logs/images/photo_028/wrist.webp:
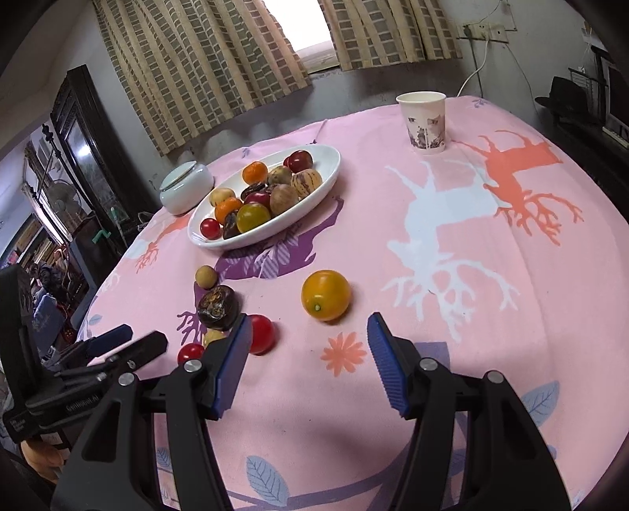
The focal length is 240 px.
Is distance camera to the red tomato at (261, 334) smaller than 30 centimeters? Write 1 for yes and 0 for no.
1
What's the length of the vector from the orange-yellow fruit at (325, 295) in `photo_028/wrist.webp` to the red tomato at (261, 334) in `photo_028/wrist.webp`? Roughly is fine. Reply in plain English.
From the orange-yellow fruit at (325, 295) in `photo_028/wrist.webp` to the red tomato at (261, 334) in `photo_028/wrist.webp` it is 6 centimeters.
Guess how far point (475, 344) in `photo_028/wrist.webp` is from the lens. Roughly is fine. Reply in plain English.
From the lens, point (475, 344) in `photo_028/wrist.webp` is about 13 centimeters away.
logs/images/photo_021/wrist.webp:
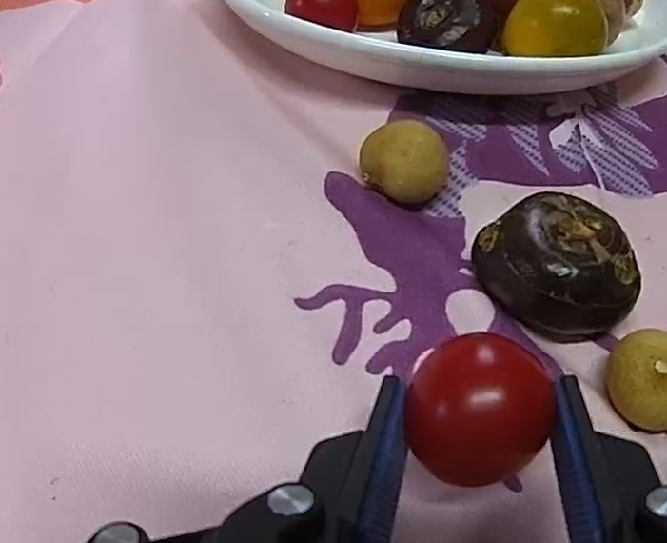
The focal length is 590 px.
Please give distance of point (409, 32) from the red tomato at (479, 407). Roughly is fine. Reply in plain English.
The estimated distance from the red tomato at (479, 407) to point (409, 32) is 17 centimeters.
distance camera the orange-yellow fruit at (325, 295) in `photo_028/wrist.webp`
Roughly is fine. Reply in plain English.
The distance from the camera to the orange-yellow fruit at (325, 295) in `photo_028/wrist.webp` comes out to 17 centimeters.
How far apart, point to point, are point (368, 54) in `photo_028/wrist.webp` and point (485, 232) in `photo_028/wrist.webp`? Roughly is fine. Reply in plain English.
The vector from point (368, 54) in `photo_028/wrist.webp` to point (485, 232) in `photo_028/wrist.webp` has a length of 85 centimeters.
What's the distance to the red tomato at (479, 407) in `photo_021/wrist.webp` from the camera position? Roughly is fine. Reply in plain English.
The red tomato at (479, 407) in `photo_021/wrist.webp` has a depth from the camera of 10 centimeters.
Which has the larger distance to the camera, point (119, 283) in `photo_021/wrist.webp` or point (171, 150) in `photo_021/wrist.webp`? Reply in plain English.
Checking point (119, 283) in `photo_021/wrist.webp` against point (171, 150) in `photo_021/wrist.webp`, the farther from the camera turns out to be point (171, 150) in `photo_021/wrist.webp`.
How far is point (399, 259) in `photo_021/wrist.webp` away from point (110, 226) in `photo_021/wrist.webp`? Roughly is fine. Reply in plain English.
The distance from point (399, 259) in `photo_021/wrist.webp` to point (110, 226) in `photo_021/wrist.webp` is 10 centimeters.
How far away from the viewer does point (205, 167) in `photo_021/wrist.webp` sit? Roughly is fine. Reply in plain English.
From where the picture was taken, point (205, 167) in `photo_021/wrist.webp` is about 20 centimeters away.
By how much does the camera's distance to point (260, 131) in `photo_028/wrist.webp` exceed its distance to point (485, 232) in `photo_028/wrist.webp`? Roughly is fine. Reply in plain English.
The difference in camera distance, point (260, 131) in `photo_028/wrist.webp` minus point (485, 232) in `photo_028/wrist.webp`, is 86 centimeters.
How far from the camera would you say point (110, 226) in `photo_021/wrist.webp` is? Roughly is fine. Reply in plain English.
The distance between the lens and point (110, 226) in `photo_021/wrist.webp` is 18 centimeters.
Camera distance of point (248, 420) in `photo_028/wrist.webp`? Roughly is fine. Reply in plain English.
Point (248, 420) in `photo_028/wrist.webp` lies at roughly 15 centimeters from the camera.
